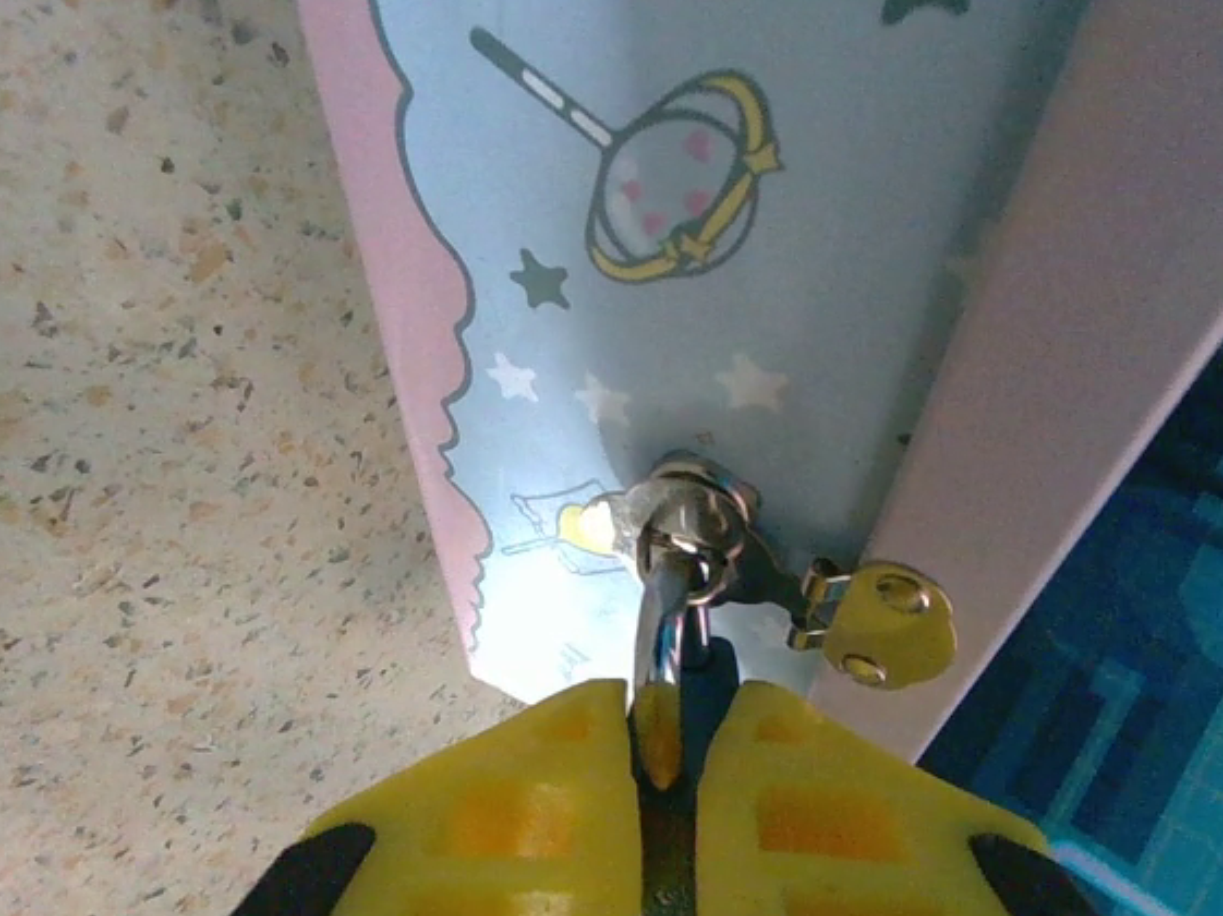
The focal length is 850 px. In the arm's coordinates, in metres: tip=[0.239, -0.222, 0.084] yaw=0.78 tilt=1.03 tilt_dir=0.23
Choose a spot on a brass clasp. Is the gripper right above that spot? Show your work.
Brass clasp: pixel (886, 624)
Spot straight below the gripper: (246, 426)
Error right in the picture ≈ 0.022 m
Error up in the picture ≈ 0.008 m (as if seen from straight overhead; perspective puts the point's pixel below the landing spot)
Picture right, in the arm's axes = (cos(yaw), sin(yaw)) = (cos(0.78), sin(0.78)) = (0.711, 0.703)
Picture up, in the arm's axes = (-sin(yaw), cos(yaw)) = (-0.703, 0.711)
Move = error right × picture right + error up × picture up = 0.022 × (0.711, 0.703) + 0.008 × (-0.703, 0.711) = (0.010, 0.021) m
Target = tip + move = (0.239, -0.222) + (0.010, 0.021) = (0.249, -0.201) m
Distance to move = √(0.010² + 0.021²) = 0.023 m
Lined up (within 0.02 m)? 0.023 ≥ 0.02, so no
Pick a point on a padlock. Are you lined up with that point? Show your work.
Padlock: pixel (657, 653)
Spot straight below the gripper: (246, 426)
Error right in the picture ≈ 0.003 m
Error up in the picture ≈ 0.011 m (as if seen from straight overhead; perspective puts the point's pixel below the landing spot)
Picture right, in the arm's axes = (cos(yaw), sin(yaw)) = (cos(0.78), sin(0.78)) = (0.711, 0.703)
Picture up, in the arm's axes = (-sin(yaw), cos(yaw)) = (-0.703, 0.711)
Move = error right × picture right + error up × picture up = 0.003 × (0.711, 0.703) + 0.011 × (-0.703, 0.711) = (-0.006, 0.010) m
Target = tip + move = (0.239, -0.222) + (-0.006, 0.010) = (0.233, -0.212) m
Distance to move = √((-0.006)² + 0.010²) = 0.012 m
Lined up (within 0.02 m)? 0.012 < 0.02, so yes
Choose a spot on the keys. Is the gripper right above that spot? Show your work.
Keys: pixel (698, 509)
Spot straight below the gripper: (246, 426)
Error right in the picture ≈ 0.020 m
Error up in the picture ≈ 0.011 m (as if seen from straight overhead; perspective puts the point's pixel below the landing spot)
Picture right, in the arm's axes = (cos(yaw), sin(yaw)) = (cos(0.78), sin(0.78)) = (0.711, 0.703)
Picture up, in the arm's axes = (-sin(yaw), cos(yaw)) = (-0.703, 0.711)
Move = error right × picture right + error up × picture up = 0.020 × (0.711, 0.703) + 0.011 × (-0.703, 0.711) = (0.006, 0.022) m
Target = tip + move = (0.239, -0.222) + (0.006, 0.022) = (0.245, -0.200) m
Distance to move = √(0.006² + 0.022²) = 0.023 m
Lined up (within 0.02 m)? 0.023 ≥ 0.02, so no
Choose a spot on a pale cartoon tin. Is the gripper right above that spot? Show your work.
Pale cartoon tin: pixel (681, 188)
Spot straight below the gripper: (246, 426)
Error right in the picture ≈ 0.027 m
Error up in the picture ≈ 0.048 m
Picture right, in the arm's axes = (cos(yaw), sin(yaw)) = (cos(0.78), sin(0.78)) = (0.711, 0.703)
Picture up, in the arm's axes = (-sin(yaw), cos(yaw)) = (-0.703, 0.711)
Move = error right × picture right + error up × picture up = 0.027 × (0.711, 0.703) + 0.048 × (-0.703, 0.711) = (-0.015, 0.053) m
Target = tip + move = (0.239, -0.222) + (-0.015, 0.053) = (0.224, -0.169) m
Distance to move = √((-0.015)² + 0.053²) = 0.055 m
Lined up (within 0.02 m)? 0.055 ≥ 0.02, so no
